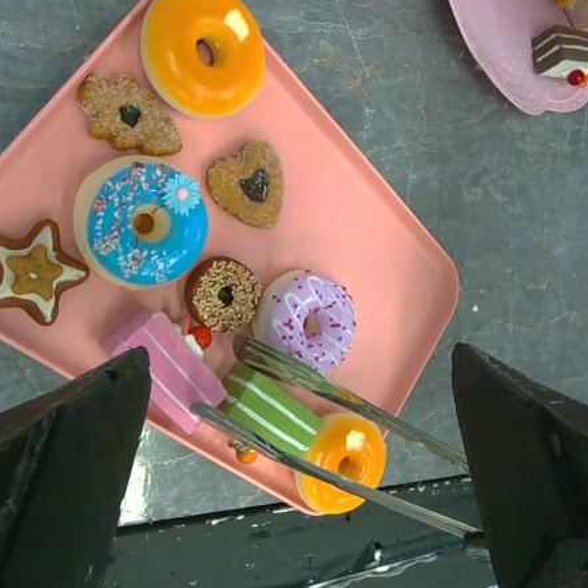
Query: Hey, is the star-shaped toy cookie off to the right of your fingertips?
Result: no
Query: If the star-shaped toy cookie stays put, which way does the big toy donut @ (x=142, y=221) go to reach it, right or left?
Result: left
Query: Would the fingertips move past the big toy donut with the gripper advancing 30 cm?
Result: yes
